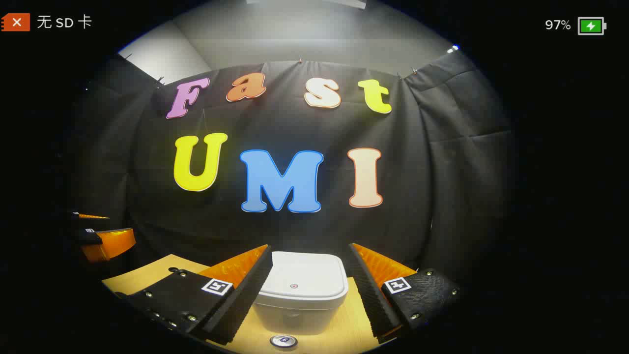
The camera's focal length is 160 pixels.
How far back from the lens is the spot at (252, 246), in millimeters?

about 590 millimeters

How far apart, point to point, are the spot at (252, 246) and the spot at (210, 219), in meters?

about 0.233 meters

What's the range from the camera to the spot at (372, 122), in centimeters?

about 66.7 centimeters

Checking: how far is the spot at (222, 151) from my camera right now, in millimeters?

about 576 millimeters

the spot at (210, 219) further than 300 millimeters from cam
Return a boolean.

true

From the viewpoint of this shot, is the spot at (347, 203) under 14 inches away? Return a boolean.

false

